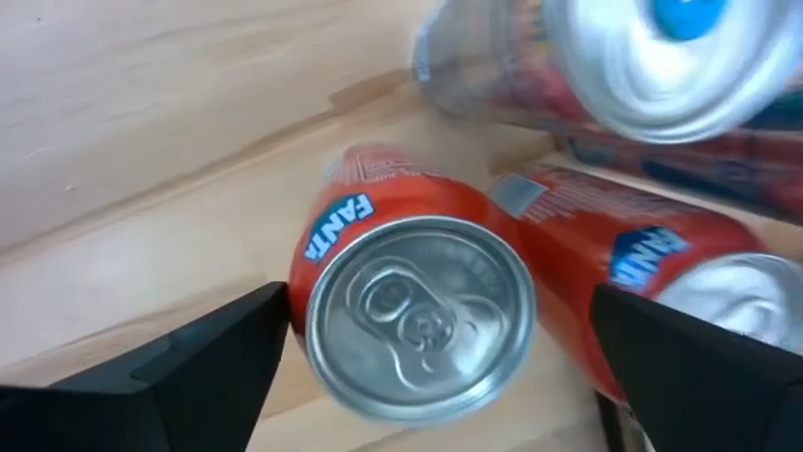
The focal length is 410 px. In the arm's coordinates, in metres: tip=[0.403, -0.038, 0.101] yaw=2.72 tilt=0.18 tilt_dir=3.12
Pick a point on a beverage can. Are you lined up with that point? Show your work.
Beverage can: at (414, 290)
Where the gripper would land: (442, 301)
Offset right in the image ~ -0.011 m
Offset up in the image ~ 0.012 m
Image right, in the arm's axes = (cos(yaw), sin(yaw)) = (cos(2.72), sin(2.72)) = (-0.912, 0.409)
Image up, in the arm's axes = (-sin(yaw), cos(yaw)) = (-0.409, -0.912)
Move = offset right * image right + offset up * image up = -0.011 * (-0.912, 0.409) + 0.012 * (-0.409, -0.912) = (0.005, -0.015) m
Target = tip + move = (0.403, -0.038) + (0.005, -0.015) = (0.408, -0.053) m
Length of the move = sqrt(0.005**2 + (-0.015)**2) = 0.016 m
Lined up (within 0.02 m)? 0.016 < 0.02, so yes
